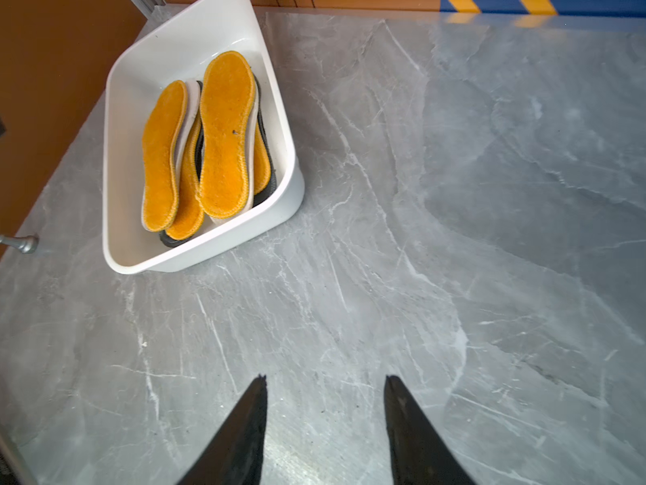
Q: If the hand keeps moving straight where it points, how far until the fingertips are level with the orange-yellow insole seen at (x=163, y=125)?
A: 34.1 centimeters more.
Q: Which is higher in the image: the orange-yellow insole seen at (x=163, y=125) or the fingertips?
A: The orange-yellow insole seen at (x=163, y=125) is higher in the image.
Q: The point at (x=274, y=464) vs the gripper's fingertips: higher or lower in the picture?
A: In the picture, the point at (x=274, y=464) appears lower than the gripper's fingertips.
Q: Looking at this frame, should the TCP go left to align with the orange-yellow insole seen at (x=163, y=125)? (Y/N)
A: Y
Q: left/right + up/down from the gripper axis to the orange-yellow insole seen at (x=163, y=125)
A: It's 23.1 centimeters to the left and 4.8 centimeters up in the gripper's frame.
